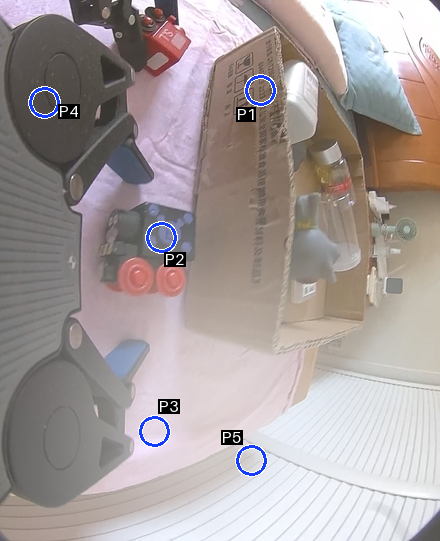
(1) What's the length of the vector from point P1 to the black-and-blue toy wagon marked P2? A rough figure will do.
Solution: approx. 12cm
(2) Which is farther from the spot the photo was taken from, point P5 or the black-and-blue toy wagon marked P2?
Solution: point P5
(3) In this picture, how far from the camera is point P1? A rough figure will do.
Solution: approx. 14cm
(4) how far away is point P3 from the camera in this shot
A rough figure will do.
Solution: approx. 15cm
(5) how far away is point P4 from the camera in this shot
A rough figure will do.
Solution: approx. 4cm
